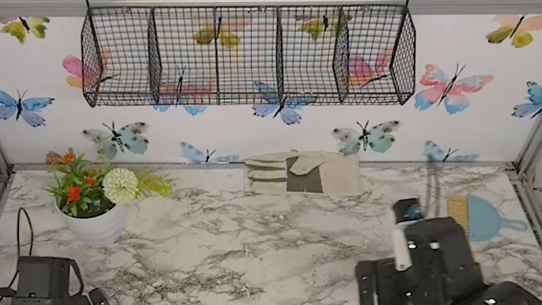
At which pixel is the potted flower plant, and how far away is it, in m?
(90, 198), 0.979 m
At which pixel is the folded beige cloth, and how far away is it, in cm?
(314, 172), 122.2 cm
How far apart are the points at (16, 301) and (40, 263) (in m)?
0.052
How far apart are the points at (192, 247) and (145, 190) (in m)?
0.157
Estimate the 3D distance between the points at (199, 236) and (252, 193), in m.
0.160
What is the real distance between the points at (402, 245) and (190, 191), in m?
0.457
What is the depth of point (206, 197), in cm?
118.7
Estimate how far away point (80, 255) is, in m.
1.092
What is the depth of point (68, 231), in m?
1.081
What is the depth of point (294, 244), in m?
1.101
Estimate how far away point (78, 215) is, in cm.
97.9
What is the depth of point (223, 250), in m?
1.098
